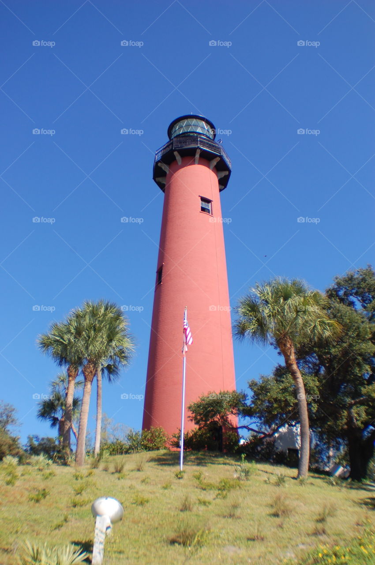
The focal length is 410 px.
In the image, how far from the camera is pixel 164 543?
7723 millimetres

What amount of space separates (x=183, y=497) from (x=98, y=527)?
517cm

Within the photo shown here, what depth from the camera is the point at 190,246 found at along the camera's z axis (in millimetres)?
23219

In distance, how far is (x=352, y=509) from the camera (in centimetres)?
1044

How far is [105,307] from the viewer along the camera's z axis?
19109mm

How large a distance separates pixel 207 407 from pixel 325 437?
7086 mm

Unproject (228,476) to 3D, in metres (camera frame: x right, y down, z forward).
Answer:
(1.34, 6.40, 13.52)

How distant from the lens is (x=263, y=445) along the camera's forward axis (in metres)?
18.3

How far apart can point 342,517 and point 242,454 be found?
7.62 metres

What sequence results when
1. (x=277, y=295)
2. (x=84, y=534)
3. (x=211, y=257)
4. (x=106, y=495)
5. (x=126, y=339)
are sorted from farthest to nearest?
(x=211, y=257)
(x=126, y=339)
(x=277, y=295)
(x=106, y=495)
(x=84, y=534)

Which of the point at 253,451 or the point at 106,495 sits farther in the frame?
the point at 253,451

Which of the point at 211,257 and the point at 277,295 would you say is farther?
the point at 211,257

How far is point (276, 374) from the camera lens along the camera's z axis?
1908cm

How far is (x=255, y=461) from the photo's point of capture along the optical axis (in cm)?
1691

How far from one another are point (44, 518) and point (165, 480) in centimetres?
504

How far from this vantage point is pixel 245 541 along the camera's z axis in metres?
7.86

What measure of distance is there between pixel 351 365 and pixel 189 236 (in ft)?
35.6

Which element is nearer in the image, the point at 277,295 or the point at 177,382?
the point at 277,295

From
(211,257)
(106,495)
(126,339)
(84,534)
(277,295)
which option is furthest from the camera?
(211,257)

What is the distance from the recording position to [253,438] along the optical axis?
60.3 ft

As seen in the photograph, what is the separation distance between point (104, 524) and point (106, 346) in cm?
1148

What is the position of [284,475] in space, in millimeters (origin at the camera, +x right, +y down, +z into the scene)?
(3378, 6703, 14250)

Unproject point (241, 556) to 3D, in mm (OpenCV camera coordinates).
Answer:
(928, 4738, 7102)
